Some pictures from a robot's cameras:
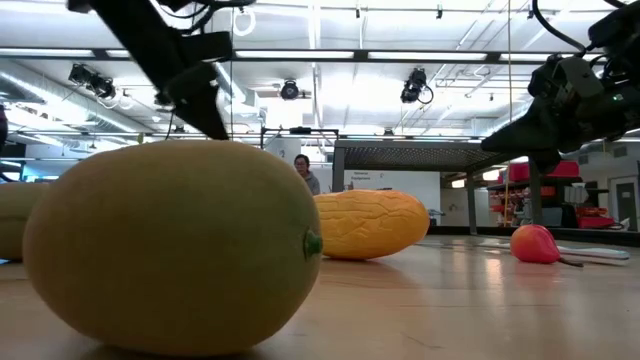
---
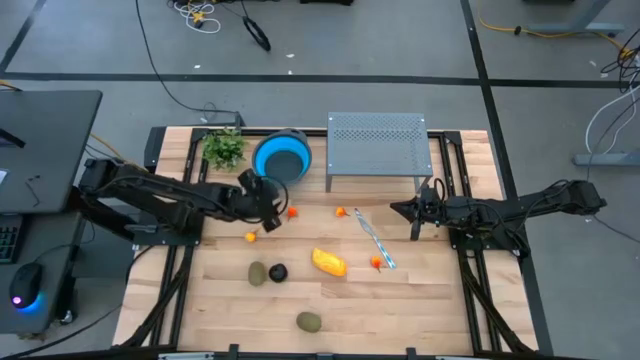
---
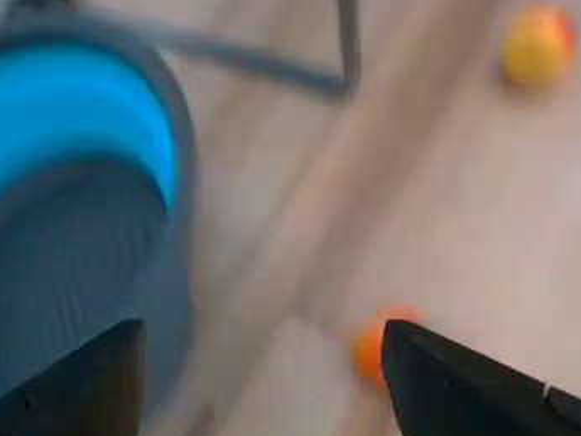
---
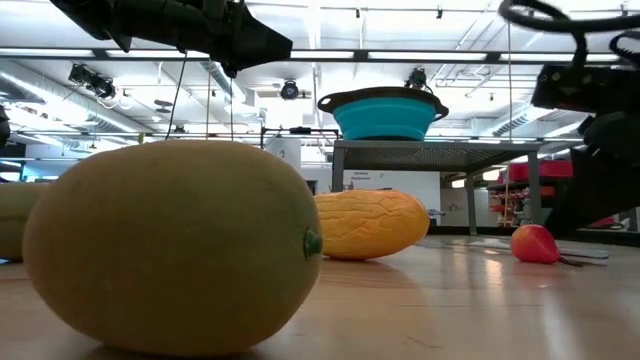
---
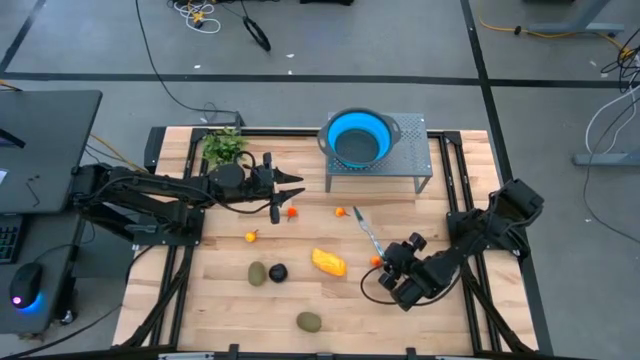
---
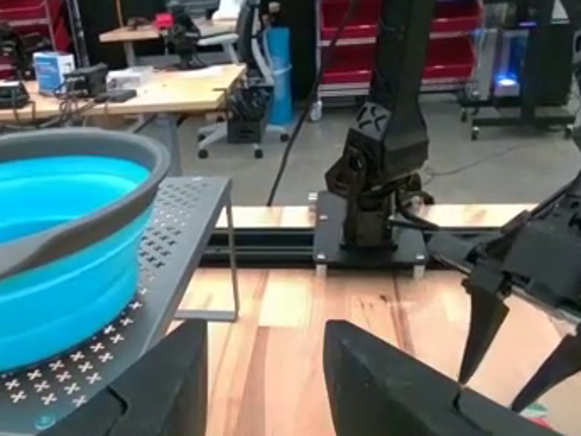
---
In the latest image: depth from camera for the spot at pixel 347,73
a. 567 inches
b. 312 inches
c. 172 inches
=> c.
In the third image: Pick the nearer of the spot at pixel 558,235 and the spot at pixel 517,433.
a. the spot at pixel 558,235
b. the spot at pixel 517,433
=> b.
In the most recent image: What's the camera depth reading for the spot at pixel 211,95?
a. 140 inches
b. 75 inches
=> b.
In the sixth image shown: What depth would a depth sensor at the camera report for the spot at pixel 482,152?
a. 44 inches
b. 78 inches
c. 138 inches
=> c.
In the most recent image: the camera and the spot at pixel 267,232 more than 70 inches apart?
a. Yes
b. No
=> b.
